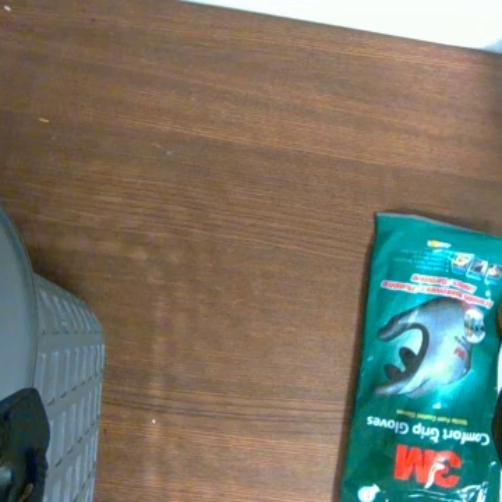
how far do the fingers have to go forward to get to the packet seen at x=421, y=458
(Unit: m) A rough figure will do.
0.21

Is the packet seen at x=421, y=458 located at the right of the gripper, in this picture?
Yep

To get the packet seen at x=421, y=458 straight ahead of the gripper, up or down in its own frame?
down

